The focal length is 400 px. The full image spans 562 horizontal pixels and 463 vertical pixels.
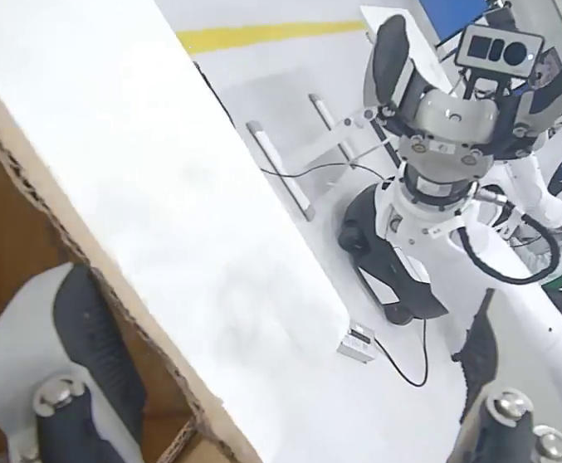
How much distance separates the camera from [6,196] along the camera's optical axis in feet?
0.693

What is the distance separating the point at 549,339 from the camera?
394 millimetres

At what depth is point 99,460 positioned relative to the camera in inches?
2.57

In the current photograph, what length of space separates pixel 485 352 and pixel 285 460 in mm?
1253

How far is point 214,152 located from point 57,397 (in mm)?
523

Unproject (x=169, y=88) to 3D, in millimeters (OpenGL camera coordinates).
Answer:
(-149, 191, -551)

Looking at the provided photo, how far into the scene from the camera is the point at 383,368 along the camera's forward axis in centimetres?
172.4

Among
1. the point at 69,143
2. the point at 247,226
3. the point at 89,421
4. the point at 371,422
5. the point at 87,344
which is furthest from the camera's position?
the point at 371,422

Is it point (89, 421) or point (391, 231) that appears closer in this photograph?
point (89, 421)

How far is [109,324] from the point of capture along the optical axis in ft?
0.356

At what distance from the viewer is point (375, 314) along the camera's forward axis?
1844 mm

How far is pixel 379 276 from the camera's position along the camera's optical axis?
5.800 ft

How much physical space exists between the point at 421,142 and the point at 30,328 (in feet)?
0.981

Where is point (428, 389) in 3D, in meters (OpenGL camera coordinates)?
(0.760, -0.809, -1.939)

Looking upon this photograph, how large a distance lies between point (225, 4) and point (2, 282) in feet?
6.864

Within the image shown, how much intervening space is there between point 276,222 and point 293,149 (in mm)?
1382

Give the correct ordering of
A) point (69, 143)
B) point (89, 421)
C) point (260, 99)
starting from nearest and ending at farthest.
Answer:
point (89, 421), point (69, 143), point (260, 99)

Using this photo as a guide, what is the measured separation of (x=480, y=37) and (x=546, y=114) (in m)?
0.126

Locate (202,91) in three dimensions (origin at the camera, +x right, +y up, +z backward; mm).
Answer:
(-115, 204, -601)

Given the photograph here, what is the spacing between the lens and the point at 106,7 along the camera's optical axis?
52.0cm

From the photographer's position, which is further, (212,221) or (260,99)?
(260,99)

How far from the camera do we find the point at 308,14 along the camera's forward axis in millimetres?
2751

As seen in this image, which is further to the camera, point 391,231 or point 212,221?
point 212,221
